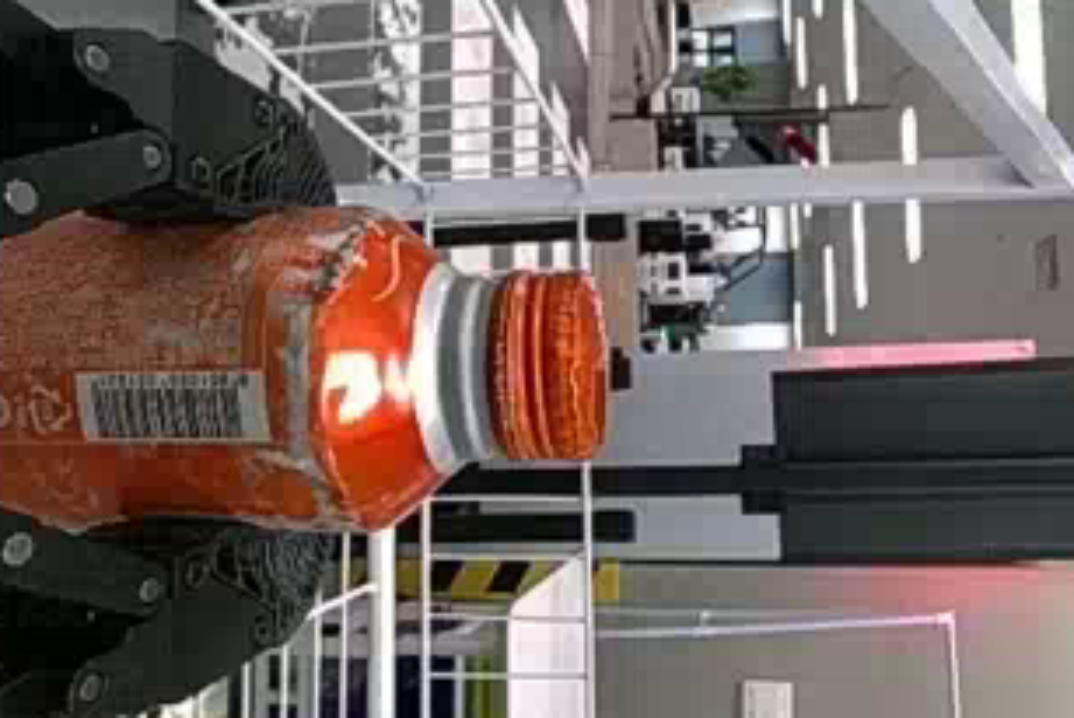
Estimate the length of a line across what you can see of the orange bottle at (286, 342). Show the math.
Real size ~ 6.1 cm
Opposite edges: (286, 208), (286, 527)
Apparent size = 527 - 208 = 319 px
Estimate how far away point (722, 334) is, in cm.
801.2
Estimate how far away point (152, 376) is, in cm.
12.7
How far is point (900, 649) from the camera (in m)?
1.819
